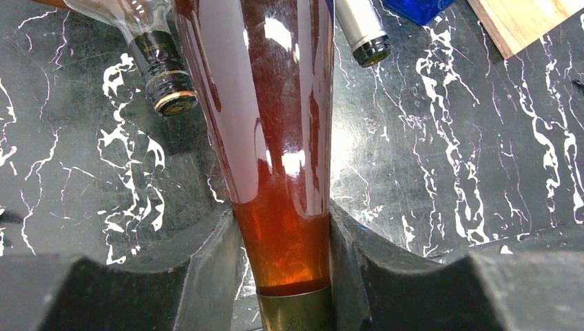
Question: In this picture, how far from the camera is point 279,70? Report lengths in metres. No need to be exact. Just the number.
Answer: 0.10

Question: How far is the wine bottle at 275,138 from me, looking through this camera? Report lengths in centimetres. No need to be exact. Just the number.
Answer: 10

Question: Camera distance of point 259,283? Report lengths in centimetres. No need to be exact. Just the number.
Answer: 12

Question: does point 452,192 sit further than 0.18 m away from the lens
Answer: Yes

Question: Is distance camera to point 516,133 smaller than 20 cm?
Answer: No

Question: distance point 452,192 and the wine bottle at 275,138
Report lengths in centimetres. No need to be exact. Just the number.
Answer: 29

